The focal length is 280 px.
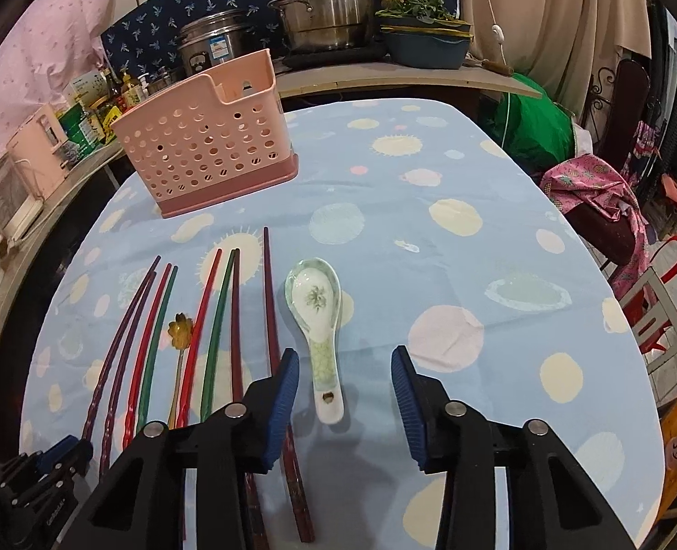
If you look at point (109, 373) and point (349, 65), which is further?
point (349, 65)

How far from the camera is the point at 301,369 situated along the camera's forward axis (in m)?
0.17

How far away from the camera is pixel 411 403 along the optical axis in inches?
3.36

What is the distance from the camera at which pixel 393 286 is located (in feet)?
0.63

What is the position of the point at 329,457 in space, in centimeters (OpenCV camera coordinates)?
(-0.6, 9.9, 13.2)

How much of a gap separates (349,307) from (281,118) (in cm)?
20.9

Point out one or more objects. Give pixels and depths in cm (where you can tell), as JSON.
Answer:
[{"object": "pink perforated utensil holder", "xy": [206, 153], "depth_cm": 25.6}, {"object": "blue tub", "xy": [426, 42]}, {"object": "white ceramic spoon", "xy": [315, 299], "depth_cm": 19.0}]

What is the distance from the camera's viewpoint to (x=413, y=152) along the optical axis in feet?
1.00

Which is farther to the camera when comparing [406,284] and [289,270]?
[289,270]

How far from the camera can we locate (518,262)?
190mm

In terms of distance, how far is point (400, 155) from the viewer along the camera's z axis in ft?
0.99

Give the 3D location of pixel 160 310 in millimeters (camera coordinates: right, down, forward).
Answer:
(-159, 30, 215)

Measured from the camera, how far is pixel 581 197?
592 millimetres

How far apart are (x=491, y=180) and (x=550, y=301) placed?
152 millimetres

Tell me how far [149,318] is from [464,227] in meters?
0.28

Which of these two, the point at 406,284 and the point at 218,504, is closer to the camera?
the point at 218,504

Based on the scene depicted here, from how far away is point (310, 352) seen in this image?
6.58 inches

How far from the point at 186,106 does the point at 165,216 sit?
0.15m
